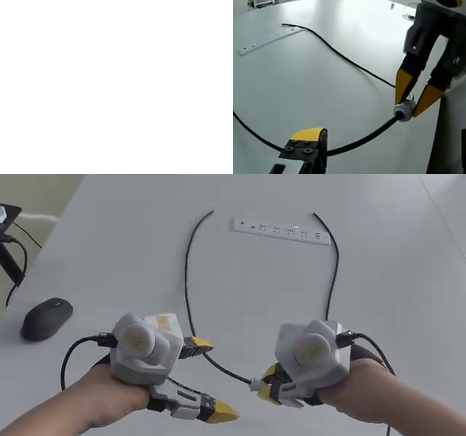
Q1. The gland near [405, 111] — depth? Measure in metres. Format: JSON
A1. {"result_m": 0.160}

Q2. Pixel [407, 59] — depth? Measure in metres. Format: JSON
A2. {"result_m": 0.165}

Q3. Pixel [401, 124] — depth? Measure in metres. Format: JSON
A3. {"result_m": 0.276}

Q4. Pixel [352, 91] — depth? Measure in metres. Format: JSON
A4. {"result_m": 0.339}

